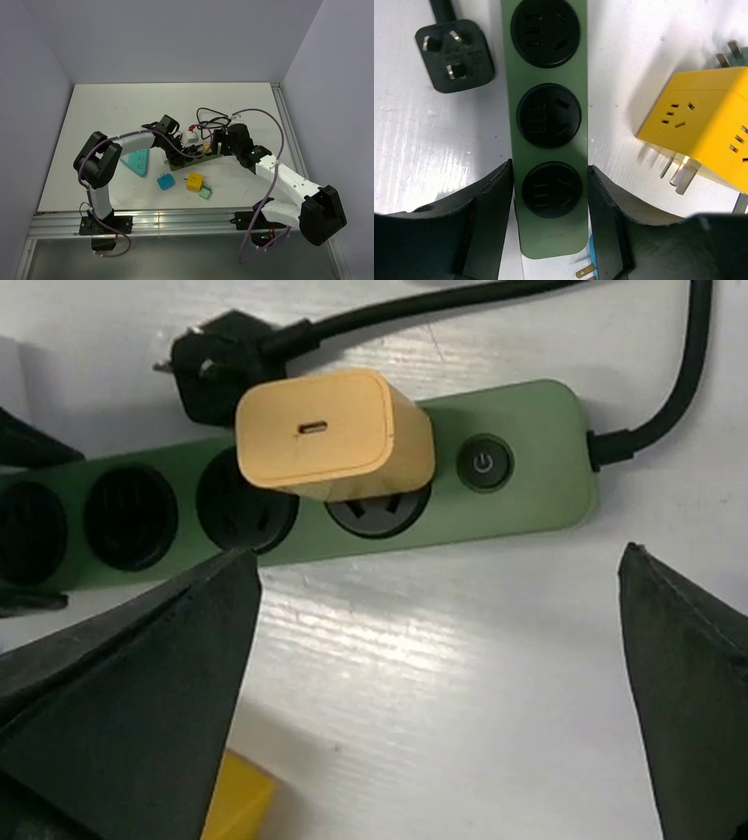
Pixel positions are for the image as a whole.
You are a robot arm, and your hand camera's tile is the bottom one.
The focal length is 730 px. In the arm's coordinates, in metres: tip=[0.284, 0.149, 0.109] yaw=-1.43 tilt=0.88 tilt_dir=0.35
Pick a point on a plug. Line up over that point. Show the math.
Plug: at (332, 438)
Spot straight below the gripper: (506, 534)
Offset right in the picture ~ -0.035 m
Offset up in the picture ~ 0.028 m
Picture right, in the arm's axes = (cos(yaw), sin(yaw)) = (cos(-1.43), sin(-1.43)) = (0.140, -0.990)
Picture up, in the arm's axes = (-sin(yaw), cos(yaw)) = (0.990, 0.140)
Move = offset right * picture right + offset up * picture up = -0.035 * (0.140, -0.990) + 0.028 * (0.990, 0.140) = (0.023, 0.039) m
Goal = tip + move = (0.284, 0.149) + (0.023, 0.039) = (0.307, 0.188) m
Distance to move = sqrt(0.023**2 + 0.039**2) = 0.045 m
Lined up before the move (within 0.02 m)? 0.045 >= 0.02, so no
